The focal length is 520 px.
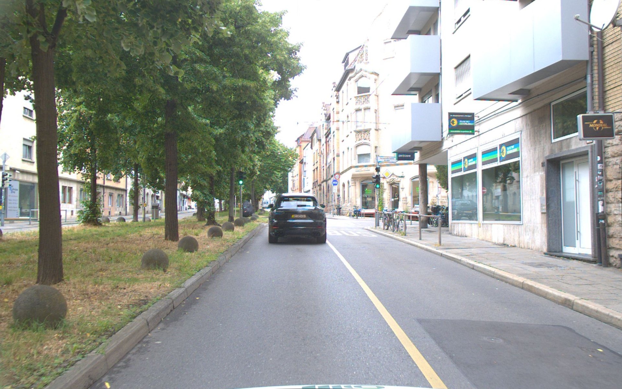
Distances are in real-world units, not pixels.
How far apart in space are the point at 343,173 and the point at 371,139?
8.50 metres

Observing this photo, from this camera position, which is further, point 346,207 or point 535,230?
point 346,207

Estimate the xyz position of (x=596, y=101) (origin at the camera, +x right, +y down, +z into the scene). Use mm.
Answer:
(6134, -1857, 11423)

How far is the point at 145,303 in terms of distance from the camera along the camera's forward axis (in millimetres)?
6738

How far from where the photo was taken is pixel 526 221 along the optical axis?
15271 millimetres

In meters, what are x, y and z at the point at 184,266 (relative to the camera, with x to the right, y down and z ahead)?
(-2.41, 1.31, 9.60)

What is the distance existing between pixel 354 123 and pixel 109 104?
39.3 meters

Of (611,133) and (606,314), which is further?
(611,133)

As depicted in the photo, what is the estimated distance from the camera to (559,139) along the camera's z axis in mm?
13427

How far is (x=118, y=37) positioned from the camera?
6907 mm

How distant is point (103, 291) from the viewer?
7.11 metres

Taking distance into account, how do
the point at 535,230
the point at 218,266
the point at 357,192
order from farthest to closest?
the point at 357,192, the point at 535,230, the point at 218,266

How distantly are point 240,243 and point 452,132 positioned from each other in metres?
8.54

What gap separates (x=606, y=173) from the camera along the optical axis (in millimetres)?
11347

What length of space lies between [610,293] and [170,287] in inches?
269

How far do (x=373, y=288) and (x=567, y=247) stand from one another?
721 centimetres

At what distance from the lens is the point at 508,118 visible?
16.5 meters

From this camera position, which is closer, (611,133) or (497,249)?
(611,133)

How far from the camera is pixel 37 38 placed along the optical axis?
6648mm

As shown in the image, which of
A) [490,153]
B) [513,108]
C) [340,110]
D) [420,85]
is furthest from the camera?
[340,110]

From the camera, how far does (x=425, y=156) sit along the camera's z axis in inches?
1034

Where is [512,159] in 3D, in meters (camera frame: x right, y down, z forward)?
(6.07, -0.92, 16.15)

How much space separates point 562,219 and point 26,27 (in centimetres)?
1260
